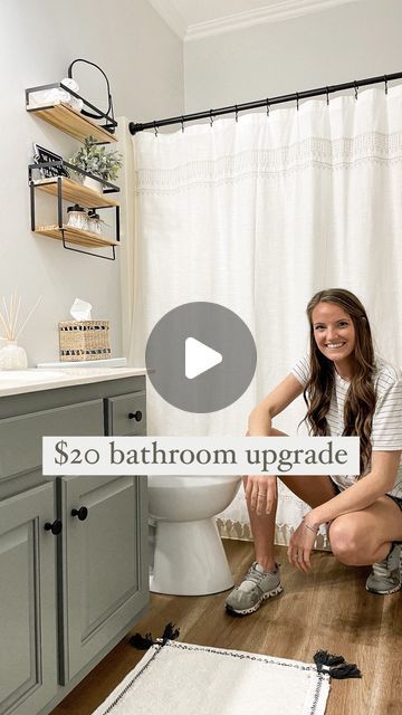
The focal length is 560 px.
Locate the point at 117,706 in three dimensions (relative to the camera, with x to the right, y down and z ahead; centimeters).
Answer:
(-21, 87, 139)

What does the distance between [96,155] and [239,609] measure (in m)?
1.70

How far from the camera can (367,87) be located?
276 cm

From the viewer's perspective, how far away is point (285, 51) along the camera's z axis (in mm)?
2969

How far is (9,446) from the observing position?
3.78 ft

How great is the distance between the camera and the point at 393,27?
2787 mm

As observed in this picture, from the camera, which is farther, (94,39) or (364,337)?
(94,39)

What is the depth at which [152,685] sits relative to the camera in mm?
1476

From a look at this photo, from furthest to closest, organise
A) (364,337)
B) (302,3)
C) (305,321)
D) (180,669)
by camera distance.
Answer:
1. (302,3)
2. (305,321)
3. (364,337)
4. (180,669)

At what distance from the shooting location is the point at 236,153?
2365mm

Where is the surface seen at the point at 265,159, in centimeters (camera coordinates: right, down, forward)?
(27, -83, 232)

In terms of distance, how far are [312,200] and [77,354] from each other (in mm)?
1102

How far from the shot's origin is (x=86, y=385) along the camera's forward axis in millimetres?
1428

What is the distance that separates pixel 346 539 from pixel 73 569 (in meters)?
0.85

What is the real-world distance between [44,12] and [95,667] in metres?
2.16

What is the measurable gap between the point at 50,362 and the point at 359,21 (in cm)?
235

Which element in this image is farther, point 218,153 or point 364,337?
point 218,153

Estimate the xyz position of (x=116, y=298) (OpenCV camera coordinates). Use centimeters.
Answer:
(-38, -26, 250)

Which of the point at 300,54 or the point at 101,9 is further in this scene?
the point at 300,54

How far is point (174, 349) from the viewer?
2.49m

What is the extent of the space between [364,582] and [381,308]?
1.03 metres

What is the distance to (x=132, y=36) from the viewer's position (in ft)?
8.70

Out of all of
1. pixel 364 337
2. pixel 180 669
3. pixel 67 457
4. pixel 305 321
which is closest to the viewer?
pixel 67 457
